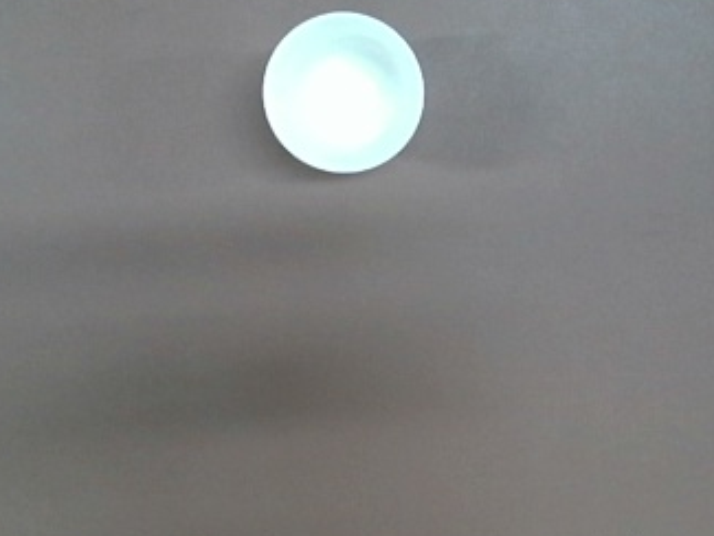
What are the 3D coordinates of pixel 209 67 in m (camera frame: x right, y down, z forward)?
(-0.083, -0.115, 0.488)

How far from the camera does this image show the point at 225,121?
493 millimetres

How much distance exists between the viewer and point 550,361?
19.75 inches

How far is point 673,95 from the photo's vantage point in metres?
0.469

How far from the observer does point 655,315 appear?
0.492 meters

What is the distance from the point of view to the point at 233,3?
1.576 ft

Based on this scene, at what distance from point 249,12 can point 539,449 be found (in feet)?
1.011

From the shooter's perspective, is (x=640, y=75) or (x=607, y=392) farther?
(x=607, y=392)

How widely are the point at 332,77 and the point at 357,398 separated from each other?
0.194 metres

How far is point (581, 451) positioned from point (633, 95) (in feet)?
0.700

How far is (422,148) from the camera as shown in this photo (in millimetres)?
486

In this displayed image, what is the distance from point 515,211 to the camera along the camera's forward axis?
0.488 metres

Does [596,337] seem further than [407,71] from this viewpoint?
Yes

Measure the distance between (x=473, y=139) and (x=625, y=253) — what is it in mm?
111

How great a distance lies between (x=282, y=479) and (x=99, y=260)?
17.3cm

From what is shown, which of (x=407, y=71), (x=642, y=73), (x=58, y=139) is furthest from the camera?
(x=58, y=139)

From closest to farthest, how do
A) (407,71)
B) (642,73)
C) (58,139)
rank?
(407,71)
(642,73)
(58,139)

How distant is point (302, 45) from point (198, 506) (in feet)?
0.963

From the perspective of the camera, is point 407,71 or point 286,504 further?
point 286,504

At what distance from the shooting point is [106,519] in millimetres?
543

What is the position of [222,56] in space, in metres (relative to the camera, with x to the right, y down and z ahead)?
(-0.076, -0.121, 0.486)

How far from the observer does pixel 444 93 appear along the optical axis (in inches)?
18.89

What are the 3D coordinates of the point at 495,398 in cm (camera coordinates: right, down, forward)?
(8.3, 7.8, 50.8)
